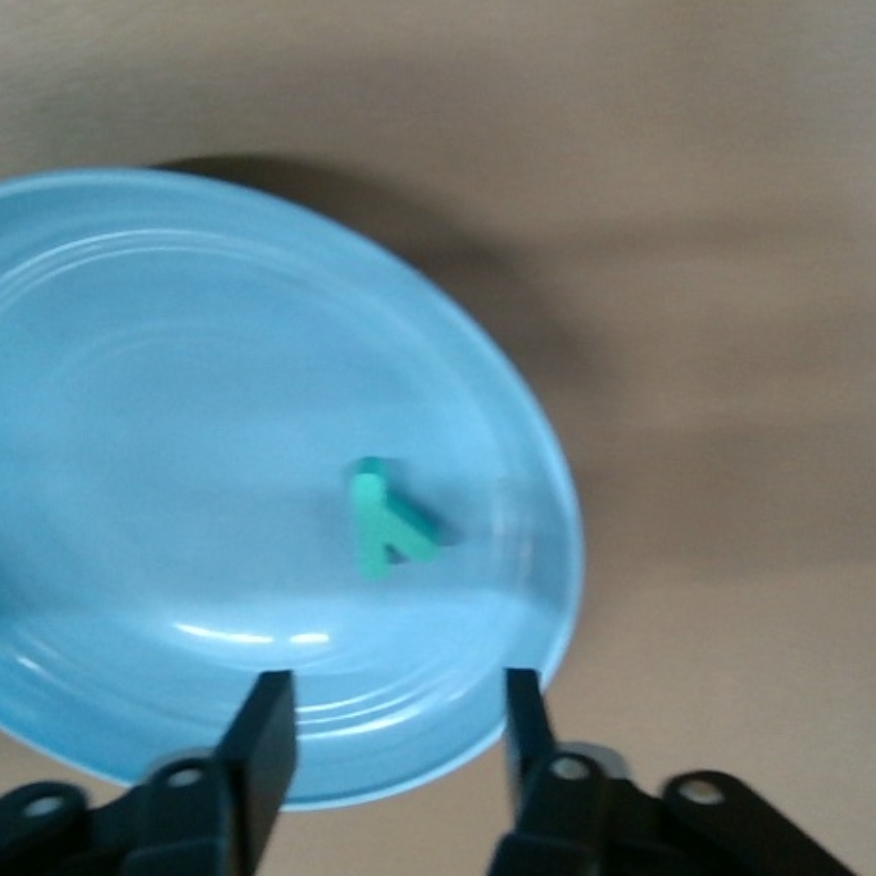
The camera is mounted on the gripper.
Operator: For this image, determine the depth of the blue plate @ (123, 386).
A) 13 in
B) 7 in
Robot: B
Operator: Work out how far left or right the blue plate is from the claw.
A) right: 3 in
B) left: 3 in
Robot: B
Operator: Looking at the wrist feed, should the fingers be moved up or down to point at the blue plate?
A) up
B) down
Robot: A
